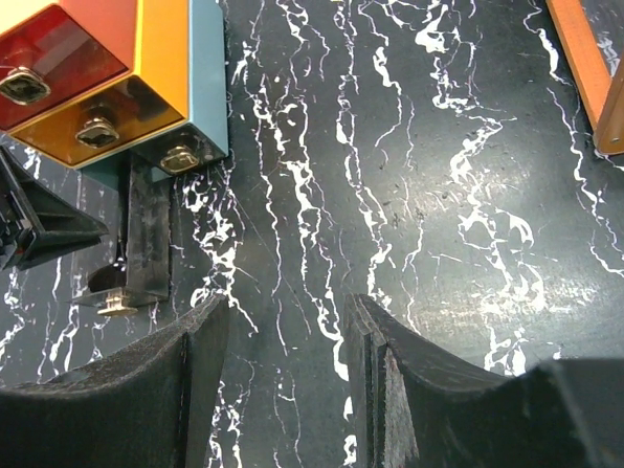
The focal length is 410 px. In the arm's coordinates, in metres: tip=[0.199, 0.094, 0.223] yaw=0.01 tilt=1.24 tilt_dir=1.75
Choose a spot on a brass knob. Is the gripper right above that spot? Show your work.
Brass knob: pixel (25, 88)
Where the gripper would land: (405, 350)
Error right in the image ~ -0.260 m
Error up in the image ~ 0.210 m
Image right, in the arm's axes = (cos(yaw), sin(yaw)) = (cos(0.01), sin(0.01)) = (1.000, 0.010)
Image up, in the arm's axes = (-sin(yaw), cos(yaw)) = (-0.010, 1.000)
Move = error right * image right + error up * image up = -0.260 * (1.000, 0.010) + 0.210 * (-0.010, 1.000) = (-0.262, 0.207) m
Target = tip + move = (0.199, 0.094) + (-0.262, 0.207) = (-0.063, 0.301) m
Distance to move = sqrt((-0.262)**2 + 0.207**2) = 0.334 m
Lined up (within 0.02 m)? 0.334 >= 0.02, so no
